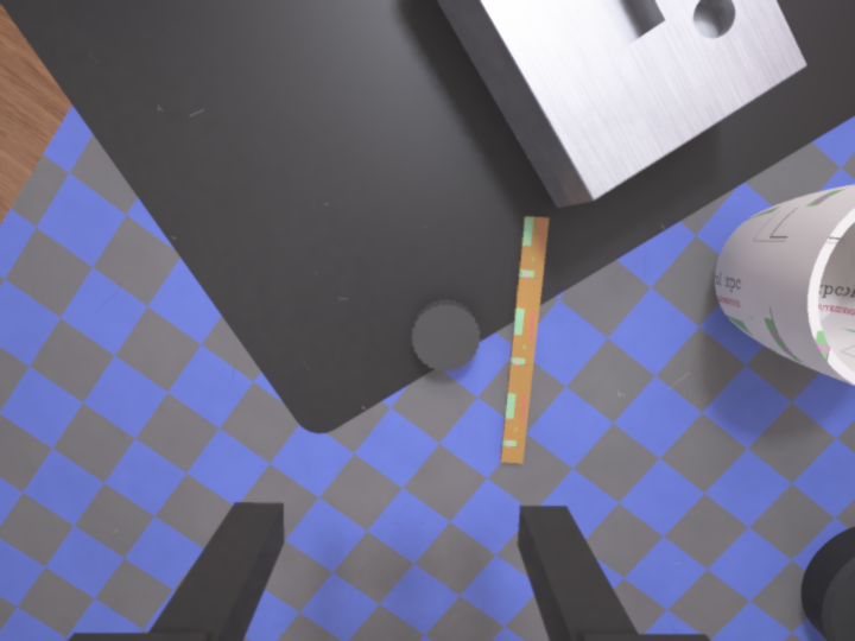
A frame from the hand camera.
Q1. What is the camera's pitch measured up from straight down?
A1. 10 degrees

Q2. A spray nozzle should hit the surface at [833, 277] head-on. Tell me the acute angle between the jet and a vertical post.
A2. 0 degrees

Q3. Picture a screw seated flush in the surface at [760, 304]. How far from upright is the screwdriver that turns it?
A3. 87 degrees

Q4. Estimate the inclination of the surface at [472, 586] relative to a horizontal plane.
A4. 0 degrees

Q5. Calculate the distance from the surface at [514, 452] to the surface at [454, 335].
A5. 8.6 centimetres

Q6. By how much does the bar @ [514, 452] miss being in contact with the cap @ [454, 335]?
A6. 2.1 centimetres

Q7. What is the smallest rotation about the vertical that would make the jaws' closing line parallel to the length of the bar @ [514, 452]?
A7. 88 degrees

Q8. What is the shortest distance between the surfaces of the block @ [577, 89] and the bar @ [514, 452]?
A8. 0.8 centimetres

